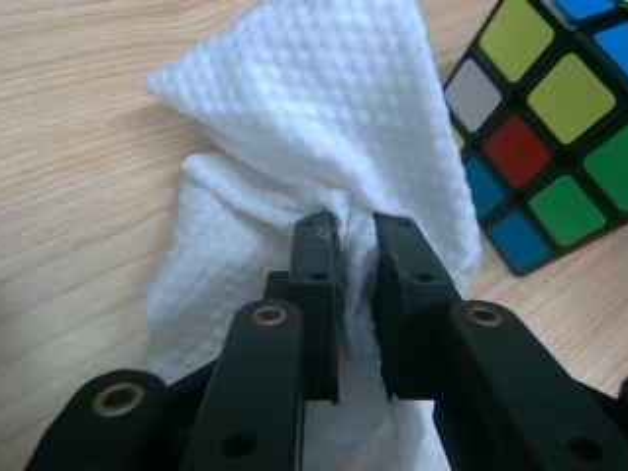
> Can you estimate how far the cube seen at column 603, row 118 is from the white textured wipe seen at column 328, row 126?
roughly 6 centimeters
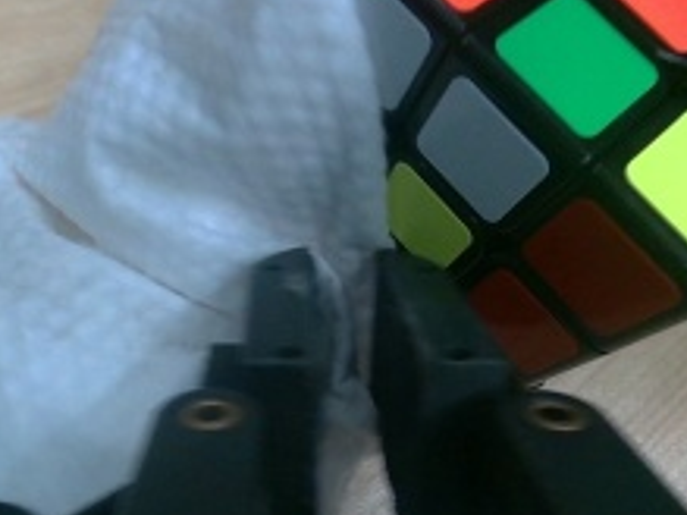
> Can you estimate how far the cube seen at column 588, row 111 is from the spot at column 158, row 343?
roughly 6 centimeters
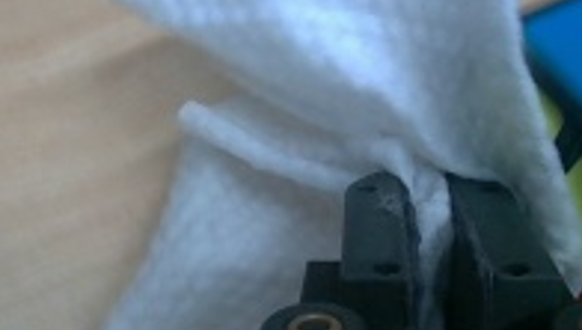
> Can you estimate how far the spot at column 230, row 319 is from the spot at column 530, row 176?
roughly 5 centimeters
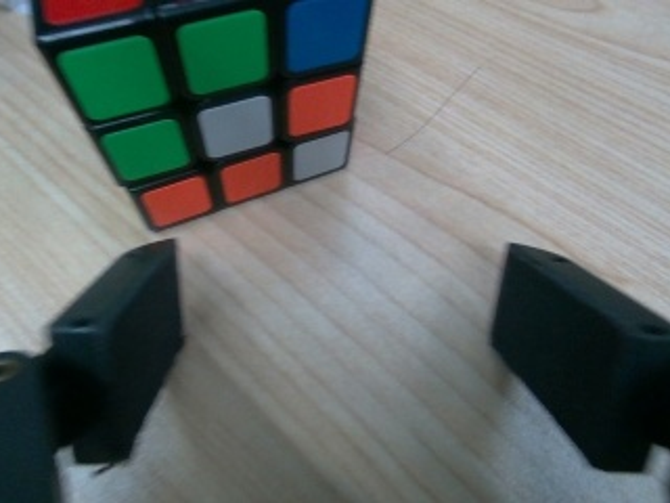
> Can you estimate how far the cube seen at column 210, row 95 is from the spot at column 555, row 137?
roughly 10 centimeters
